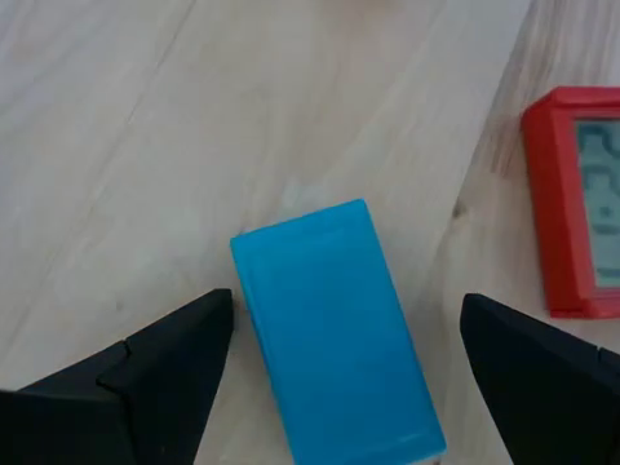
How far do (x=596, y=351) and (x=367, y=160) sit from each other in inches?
2.76

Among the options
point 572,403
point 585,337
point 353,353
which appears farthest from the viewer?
point 585,337

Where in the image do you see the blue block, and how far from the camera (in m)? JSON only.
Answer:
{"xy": [339, 328], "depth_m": 0.094}

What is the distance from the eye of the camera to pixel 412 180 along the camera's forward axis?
0.389 ft

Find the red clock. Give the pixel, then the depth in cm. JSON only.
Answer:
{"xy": [610, 200], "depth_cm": 11.1}

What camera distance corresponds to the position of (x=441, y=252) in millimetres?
117

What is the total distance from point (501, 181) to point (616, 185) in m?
0.03

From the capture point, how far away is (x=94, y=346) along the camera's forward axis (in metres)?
0.10

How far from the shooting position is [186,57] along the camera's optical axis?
11.7cm

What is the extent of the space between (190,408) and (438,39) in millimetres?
120

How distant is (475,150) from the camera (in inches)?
4.80

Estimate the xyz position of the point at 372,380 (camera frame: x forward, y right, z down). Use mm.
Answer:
(93, 14, 33)

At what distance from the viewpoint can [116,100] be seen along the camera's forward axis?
113mm

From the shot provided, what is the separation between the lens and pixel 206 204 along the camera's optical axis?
0.367ft

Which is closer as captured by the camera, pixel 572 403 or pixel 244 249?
pixel 572 403

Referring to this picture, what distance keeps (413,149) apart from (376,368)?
0.06m

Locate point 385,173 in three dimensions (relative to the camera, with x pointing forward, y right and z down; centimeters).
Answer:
(11.8, 2.1, -1.7)

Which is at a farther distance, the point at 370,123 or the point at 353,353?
the point at 370,123

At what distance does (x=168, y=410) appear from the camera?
71 millimetres
